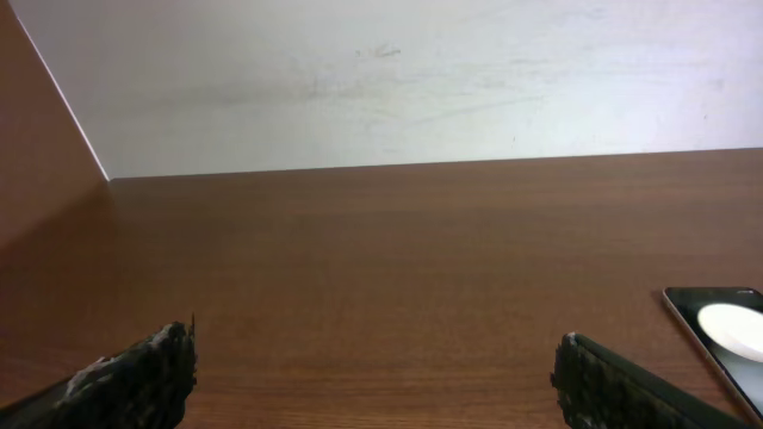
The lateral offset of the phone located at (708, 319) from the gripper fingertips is 26 cm right.
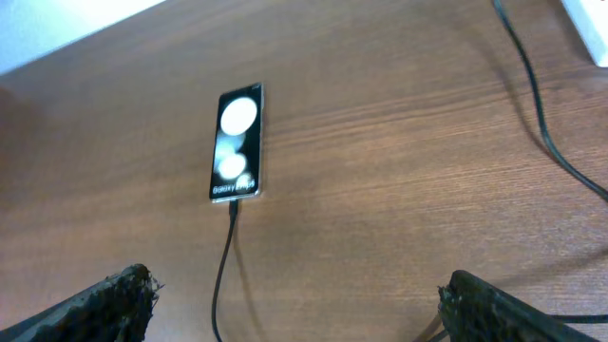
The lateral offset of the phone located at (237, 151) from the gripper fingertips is 9 cm left.
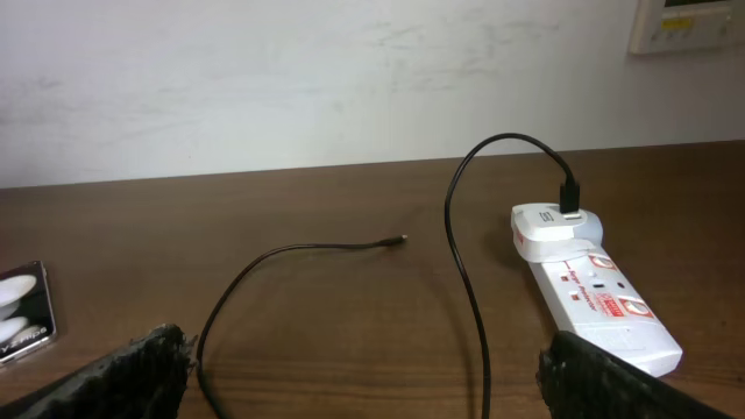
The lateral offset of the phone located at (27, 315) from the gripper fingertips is 34 cm left.
